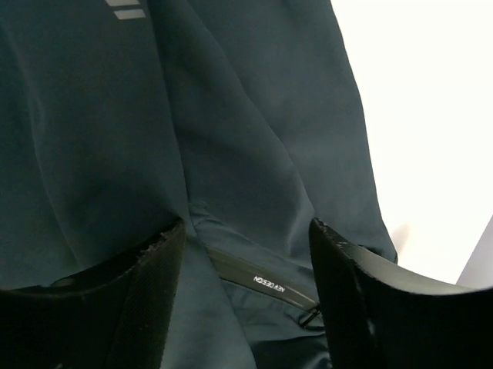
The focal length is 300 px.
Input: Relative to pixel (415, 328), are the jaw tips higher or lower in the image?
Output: In the image, the jaw tips appear higher than pixel (415, 328).
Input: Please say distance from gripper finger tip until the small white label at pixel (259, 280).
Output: It's 2.7 inches.
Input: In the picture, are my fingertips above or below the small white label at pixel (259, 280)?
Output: In the picture, the fingertips are above the small white label at pixel (259, 280).
